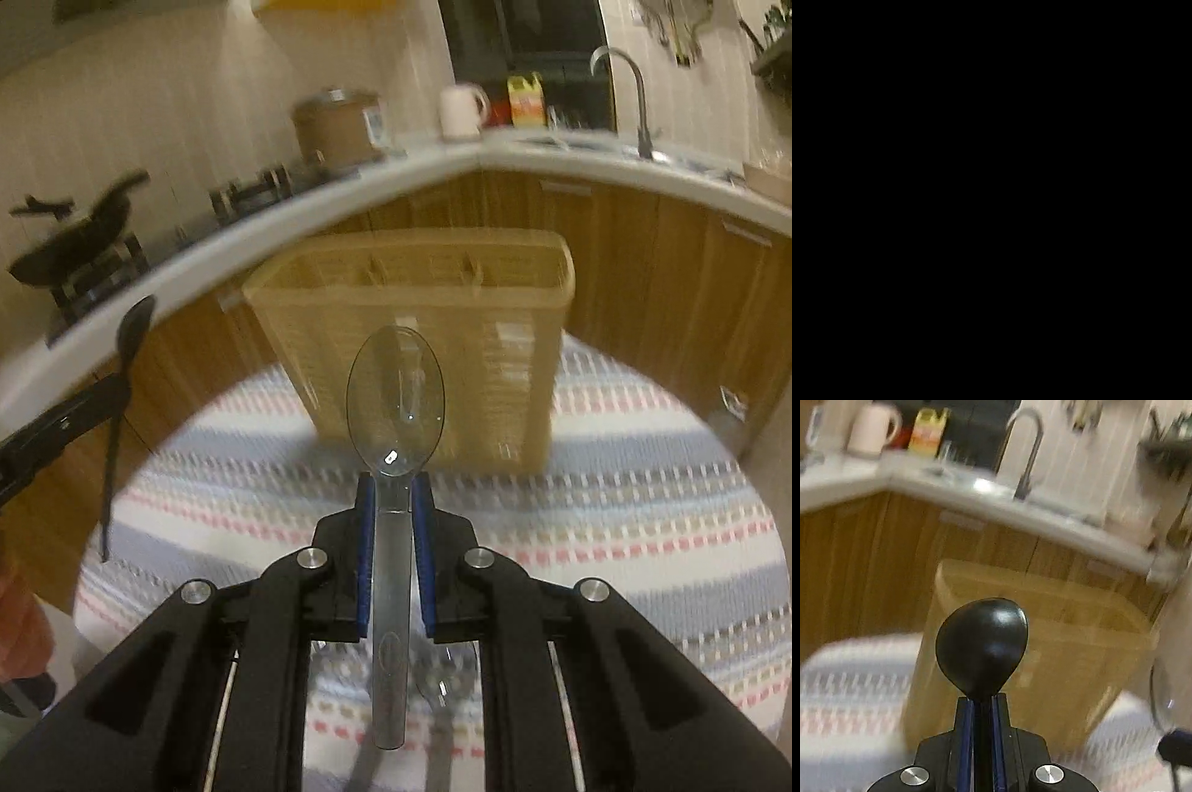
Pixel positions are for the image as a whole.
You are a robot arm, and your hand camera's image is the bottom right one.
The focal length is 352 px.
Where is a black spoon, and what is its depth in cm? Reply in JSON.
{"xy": [983, 651], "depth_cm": 12.4}
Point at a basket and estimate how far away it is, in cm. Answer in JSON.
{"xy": [1070, 654], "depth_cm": 24.3}
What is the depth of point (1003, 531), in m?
1.09
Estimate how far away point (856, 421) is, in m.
1.26
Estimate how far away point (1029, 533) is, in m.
1.09
